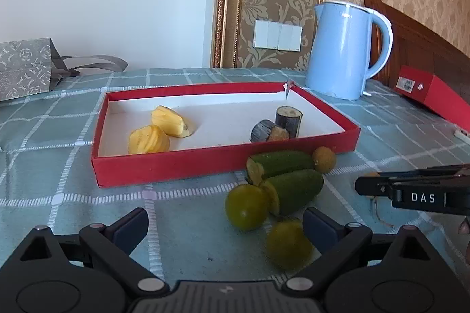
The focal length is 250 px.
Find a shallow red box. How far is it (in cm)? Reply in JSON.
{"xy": [225, 111], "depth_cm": 38.5}
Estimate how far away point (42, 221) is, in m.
0.167
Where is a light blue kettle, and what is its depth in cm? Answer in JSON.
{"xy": [338, 68], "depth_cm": 52.7}
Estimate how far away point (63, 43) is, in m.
0.626
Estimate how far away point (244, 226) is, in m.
0.181
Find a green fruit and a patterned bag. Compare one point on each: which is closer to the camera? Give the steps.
Green fruit: at (246, 202), depth ≈ 18.1 cm
Patterned bag: at (17, 68), depth ≈ 37.5 cm
Depths: 18.1 < 37.5
Answer: green fruit
